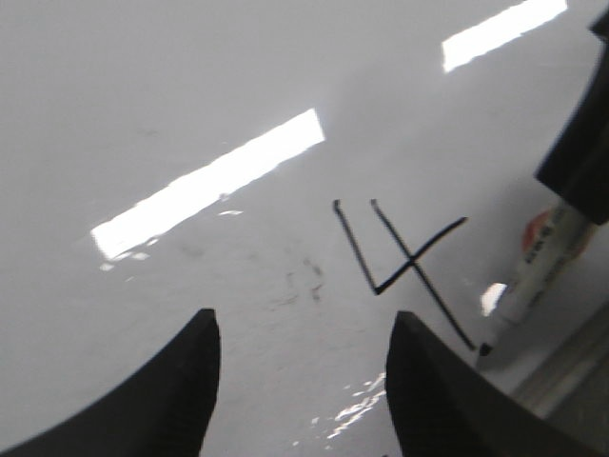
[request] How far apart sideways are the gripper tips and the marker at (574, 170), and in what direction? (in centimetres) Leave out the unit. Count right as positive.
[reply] 11.0
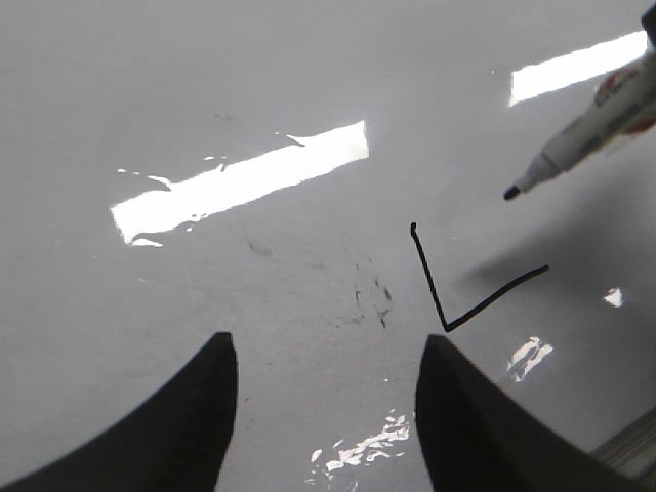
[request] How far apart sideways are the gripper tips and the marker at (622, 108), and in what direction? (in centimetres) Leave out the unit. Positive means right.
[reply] 11.2
